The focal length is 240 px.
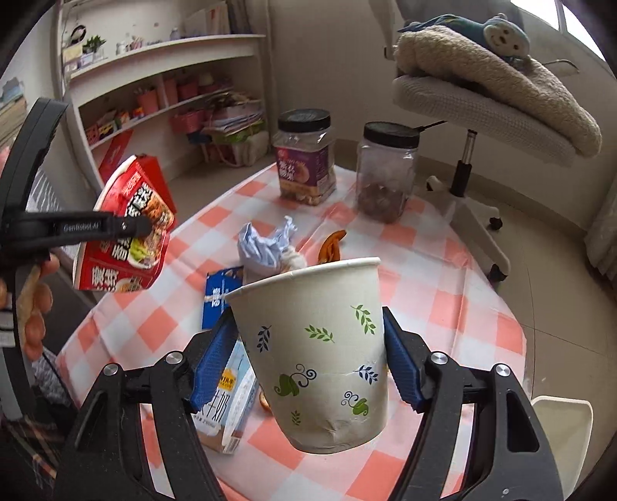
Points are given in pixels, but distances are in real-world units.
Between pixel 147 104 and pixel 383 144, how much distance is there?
1.145 m

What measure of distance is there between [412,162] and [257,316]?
1.102 feet

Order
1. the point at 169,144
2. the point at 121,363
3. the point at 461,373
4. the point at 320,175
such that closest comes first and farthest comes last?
the point at 461,373 < the point at 121,363 < the point at 320,175 < the point at 169,144

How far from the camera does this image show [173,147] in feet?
3.833

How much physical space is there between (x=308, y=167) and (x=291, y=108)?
1.079 m

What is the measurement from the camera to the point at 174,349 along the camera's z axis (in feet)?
0.818

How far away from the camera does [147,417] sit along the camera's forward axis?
17.9cm

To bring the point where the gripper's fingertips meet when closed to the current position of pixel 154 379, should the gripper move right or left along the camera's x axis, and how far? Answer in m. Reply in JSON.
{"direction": "left", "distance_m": 0.053}

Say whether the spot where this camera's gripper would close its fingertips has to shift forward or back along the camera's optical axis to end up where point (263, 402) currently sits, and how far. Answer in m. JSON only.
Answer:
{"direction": "forward", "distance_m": 0.066}

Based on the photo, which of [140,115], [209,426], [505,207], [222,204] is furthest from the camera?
[505,207]

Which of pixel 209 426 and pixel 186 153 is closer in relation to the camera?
pixel 209 426

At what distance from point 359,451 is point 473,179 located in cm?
126.1

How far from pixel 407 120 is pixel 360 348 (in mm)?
1220

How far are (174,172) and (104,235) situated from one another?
4.616ft

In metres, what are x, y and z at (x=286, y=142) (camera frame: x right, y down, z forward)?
(-0.038, -0.187, 0.372)

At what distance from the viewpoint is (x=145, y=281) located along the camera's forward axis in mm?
184

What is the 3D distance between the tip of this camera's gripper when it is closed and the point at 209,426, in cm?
15.7

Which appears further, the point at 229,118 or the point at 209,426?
the point at 229,118

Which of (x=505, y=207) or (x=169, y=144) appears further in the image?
(x=169, y=144)

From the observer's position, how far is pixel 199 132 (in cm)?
114.3

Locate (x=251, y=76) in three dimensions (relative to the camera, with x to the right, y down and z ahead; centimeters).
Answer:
(-32.8, -100.3, 106.1)

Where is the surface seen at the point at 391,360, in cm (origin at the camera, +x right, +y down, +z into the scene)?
(3.5, 4.6, 8.9)

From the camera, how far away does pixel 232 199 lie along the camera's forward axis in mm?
485

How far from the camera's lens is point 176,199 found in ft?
3.446

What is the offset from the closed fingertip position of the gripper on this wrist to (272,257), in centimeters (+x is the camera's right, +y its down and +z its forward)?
(-4.5, -3.0, 15.9)

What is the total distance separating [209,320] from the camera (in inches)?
10.28

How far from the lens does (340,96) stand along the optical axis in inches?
41.07
